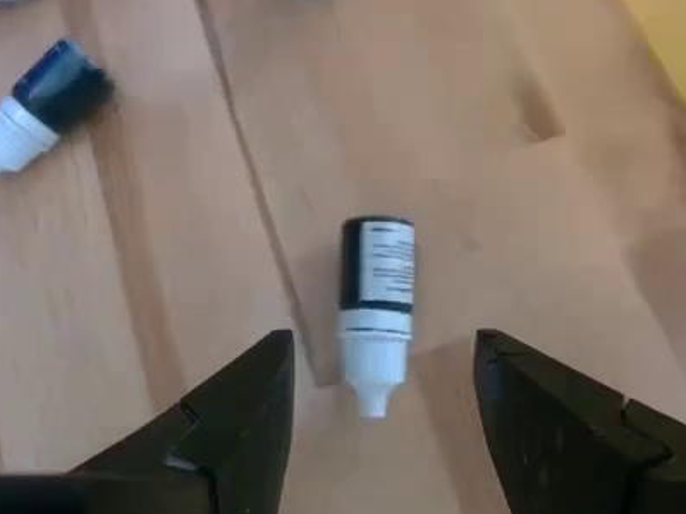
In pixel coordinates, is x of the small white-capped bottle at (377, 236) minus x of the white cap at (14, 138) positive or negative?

positive

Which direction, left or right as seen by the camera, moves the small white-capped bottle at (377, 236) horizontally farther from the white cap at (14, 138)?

right

